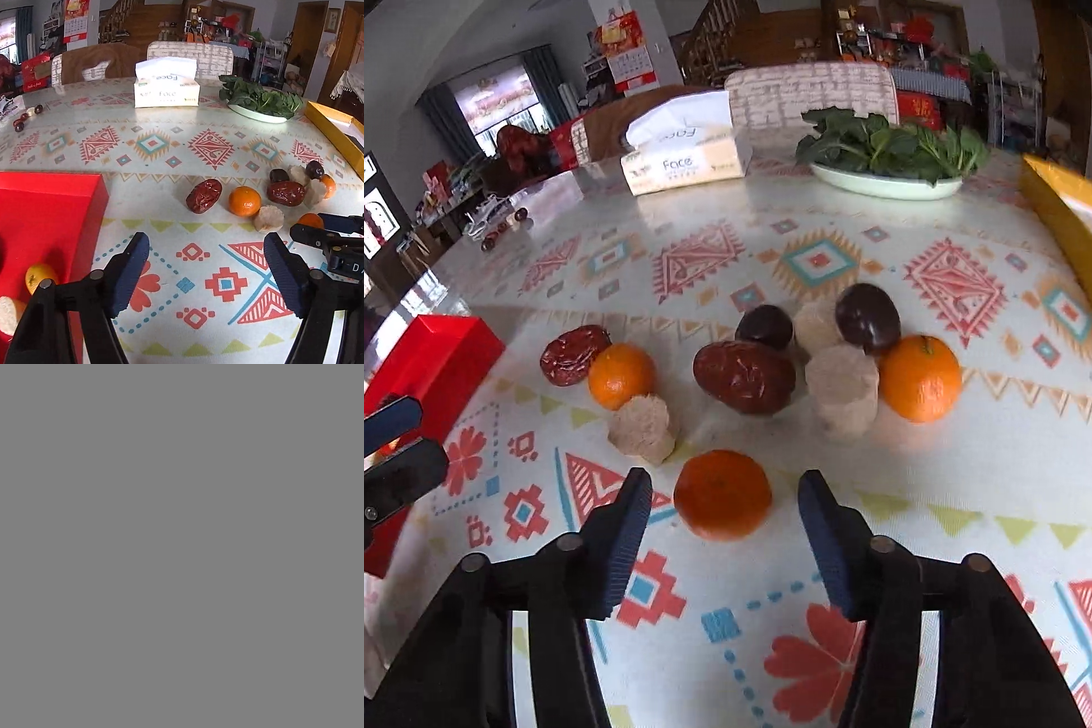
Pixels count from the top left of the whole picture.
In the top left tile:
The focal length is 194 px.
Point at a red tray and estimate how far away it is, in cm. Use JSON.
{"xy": [50, 191], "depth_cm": 18.1}
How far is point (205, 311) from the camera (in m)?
0.132
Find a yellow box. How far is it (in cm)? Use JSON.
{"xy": [346, 141], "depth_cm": 34.1}
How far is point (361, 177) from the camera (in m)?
0.305
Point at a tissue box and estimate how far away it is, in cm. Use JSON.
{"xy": [166, 89], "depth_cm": 35.8}
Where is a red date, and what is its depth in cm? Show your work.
Position in the image: (203, 195)
Edges: (195, 186), (213, 204)
Span in pixels = sqrt((213 - 195)**2 + (204 - 186)**2) = 25 px
Real span ~ 2.6 cm
Depth = focal length * real span / span in pixels = 194 * 2.6 / 25 = 20.2 cm
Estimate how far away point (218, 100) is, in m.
0.462
